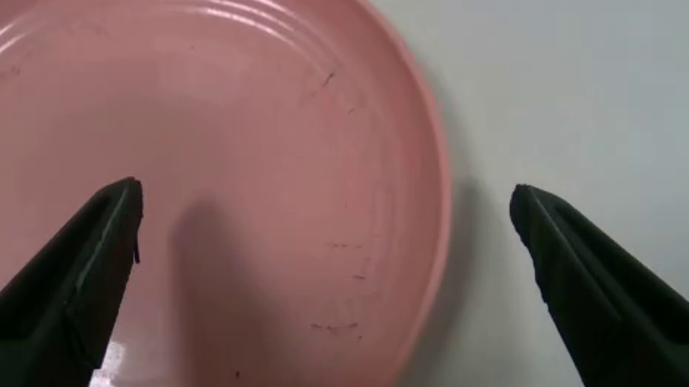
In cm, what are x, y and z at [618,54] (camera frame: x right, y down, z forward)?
(10.5, -5.3, 19.9)

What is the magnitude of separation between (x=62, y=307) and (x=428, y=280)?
0.095m

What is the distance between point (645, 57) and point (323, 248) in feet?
0.477

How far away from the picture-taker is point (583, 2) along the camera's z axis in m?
0.204

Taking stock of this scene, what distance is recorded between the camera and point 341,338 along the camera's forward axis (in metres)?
0.145

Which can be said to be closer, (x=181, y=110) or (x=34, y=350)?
(x=34, y=350)

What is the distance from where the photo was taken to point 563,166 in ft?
0.606

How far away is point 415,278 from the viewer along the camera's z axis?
0.467 ft

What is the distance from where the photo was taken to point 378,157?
16.2 centimetres

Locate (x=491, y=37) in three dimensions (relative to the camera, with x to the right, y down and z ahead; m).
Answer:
(0.058, -0.062, 0.203)

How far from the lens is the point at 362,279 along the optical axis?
151mm

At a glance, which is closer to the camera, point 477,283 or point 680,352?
point 680,352

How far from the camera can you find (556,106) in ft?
0.636

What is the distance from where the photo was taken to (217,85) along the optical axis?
0.176 m

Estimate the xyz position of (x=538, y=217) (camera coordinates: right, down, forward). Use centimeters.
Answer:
(4.4, 0.5, 11.5)

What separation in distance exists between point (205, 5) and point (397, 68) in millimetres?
76

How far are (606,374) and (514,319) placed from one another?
0.232 feet

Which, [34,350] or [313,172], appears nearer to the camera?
[34,350]

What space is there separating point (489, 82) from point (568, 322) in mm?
117

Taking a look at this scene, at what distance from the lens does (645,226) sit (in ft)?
0.584
